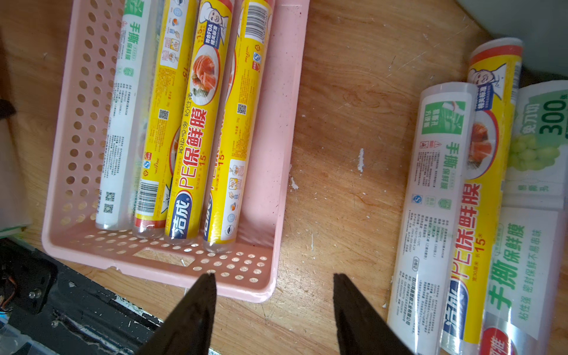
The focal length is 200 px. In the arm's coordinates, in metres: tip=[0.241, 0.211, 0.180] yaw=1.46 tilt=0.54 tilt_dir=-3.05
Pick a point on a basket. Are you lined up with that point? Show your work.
Basket: pixel (288, 154)
Spot straight below the gripper: (295, 224)
Offset right in the image: about -0.003 m
Offset up in the image: about 0.074 m
Image right, in the arm's axes = (cos(yaw), sin(yaw)) = (cos(1.46), sin(1.46)) = (0.111, 0.994)
Image up, in the arm's axes = (-sin(yaw), cos(yaw)) = (-0.994, 0.111)
Move = offset right * image right + offset up * image up = -0.003 * (0.111, 0.994) + 0.074 * (-0.994, 0.111) = (-0.074, 0.005) m
New position = tip + move = (0.241, 0.211) + (-0.074, 0.005) = (0.167, 0.216) m
Distance to move = sqrt((-0.074)^2 + 0.005^2) = 0.074 m
Lined up (within 0.02 m)? 0.074 >= 0.02, so no
